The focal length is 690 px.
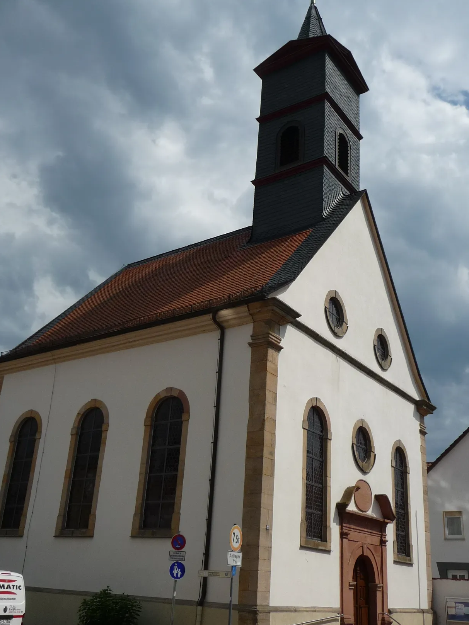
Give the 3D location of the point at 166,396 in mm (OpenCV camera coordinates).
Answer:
(-1652, 2021, 16721)

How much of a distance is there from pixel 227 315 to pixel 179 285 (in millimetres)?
4702

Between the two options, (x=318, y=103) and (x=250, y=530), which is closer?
(x=250, y=530)

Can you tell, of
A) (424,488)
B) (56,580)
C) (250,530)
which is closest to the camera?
(250,530)

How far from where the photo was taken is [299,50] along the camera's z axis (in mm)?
23602

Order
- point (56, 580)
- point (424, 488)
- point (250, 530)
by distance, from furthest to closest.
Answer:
point (424, 488) → point (56, 580) → point (250, 530)

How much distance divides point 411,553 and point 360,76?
1628 centimetres

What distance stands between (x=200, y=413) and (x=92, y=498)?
396 cm

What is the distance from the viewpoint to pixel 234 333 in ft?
52.4

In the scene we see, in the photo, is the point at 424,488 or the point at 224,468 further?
the point at 424,488

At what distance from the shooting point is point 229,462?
14.8 m

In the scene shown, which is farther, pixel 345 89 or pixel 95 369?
pixel 345 89

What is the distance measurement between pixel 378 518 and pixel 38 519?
9016 millimetres

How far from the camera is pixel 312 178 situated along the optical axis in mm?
20977

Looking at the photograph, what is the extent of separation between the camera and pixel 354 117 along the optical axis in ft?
80.6

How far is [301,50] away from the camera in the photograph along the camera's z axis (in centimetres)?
2357

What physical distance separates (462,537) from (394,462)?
13879 mm

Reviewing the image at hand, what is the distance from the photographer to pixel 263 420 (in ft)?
47.5

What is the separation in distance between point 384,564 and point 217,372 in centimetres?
742

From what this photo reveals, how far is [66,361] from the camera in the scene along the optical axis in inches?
788

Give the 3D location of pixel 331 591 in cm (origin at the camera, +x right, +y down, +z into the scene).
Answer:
(222, 636, 1580)

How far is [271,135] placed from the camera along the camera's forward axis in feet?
75.7

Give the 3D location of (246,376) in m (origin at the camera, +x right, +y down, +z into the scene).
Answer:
(0.27, 1.41, 15.19)
